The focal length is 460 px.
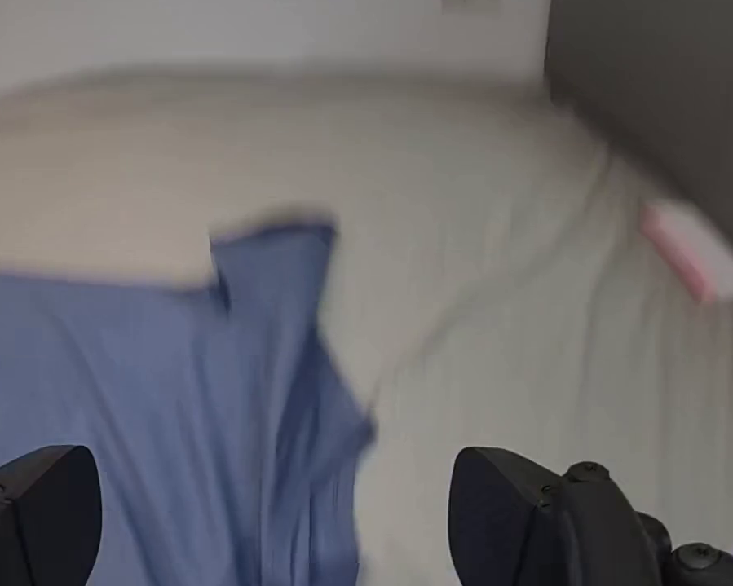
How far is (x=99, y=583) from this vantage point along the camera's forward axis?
265mm

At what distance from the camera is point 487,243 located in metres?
0.632

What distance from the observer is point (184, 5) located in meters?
1.037

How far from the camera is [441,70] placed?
49.48 inches

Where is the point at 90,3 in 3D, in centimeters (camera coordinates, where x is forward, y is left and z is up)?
(97.2, 75.8, 82.7)

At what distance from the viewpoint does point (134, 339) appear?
1.461 feet

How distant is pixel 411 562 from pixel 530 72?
1.374m

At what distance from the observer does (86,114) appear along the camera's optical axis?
91.7 centimetres

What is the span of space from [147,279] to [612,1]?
1121 mm

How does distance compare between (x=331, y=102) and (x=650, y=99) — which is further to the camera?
(x=331, y=102)

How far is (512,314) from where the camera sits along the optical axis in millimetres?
531

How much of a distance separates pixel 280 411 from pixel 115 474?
15.7 cm

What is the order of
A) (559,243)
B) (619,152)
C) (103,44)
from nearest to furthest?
1. (559,243)
2. (619,152)
3. (103,44)

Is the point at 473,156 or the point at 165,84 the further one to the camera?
the point at 165,84

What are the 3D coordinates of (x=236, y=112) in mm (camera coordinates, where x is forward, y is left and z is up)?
(930, 278, 397)

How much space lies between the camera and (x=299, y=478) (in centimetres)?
36.2

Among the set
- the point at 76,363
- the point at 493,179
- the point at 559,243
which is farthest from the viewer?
the point at 493,179

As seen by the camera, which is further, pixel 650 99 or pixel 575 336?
pixel 650 99

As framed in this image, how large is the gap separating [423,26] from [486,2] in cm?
20.2

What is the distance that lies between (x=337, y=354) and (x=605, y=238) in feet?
1.549

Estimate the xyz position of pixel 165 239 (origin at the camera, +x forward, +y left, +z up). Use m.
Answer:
(0.579, 0.269, 0.071)

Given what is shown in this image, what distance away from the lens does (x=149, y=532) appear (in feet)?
1.003

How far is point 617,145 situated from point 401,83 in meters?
0.569
